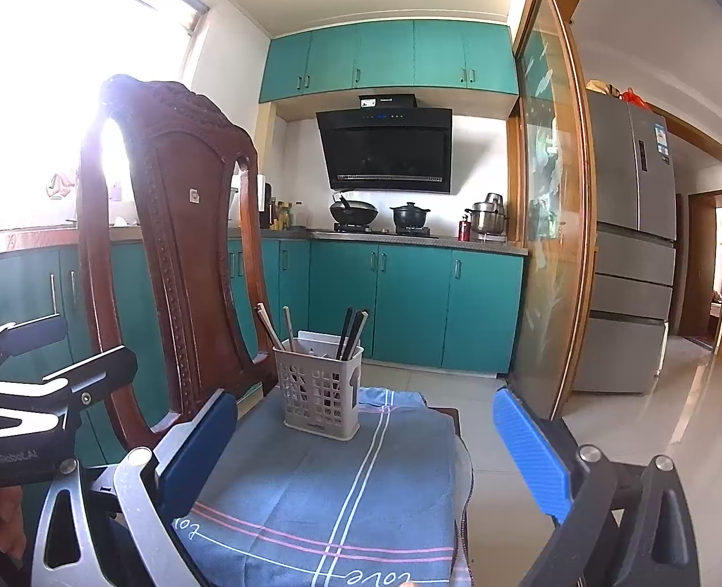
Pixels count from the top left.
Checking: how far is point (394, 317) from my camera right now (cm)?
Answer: 181.6 cm
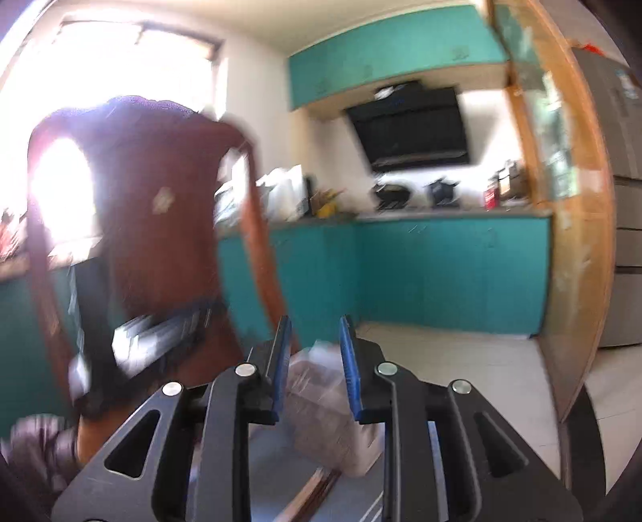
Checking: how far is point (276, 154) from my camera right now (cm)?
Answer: 177.2 cm
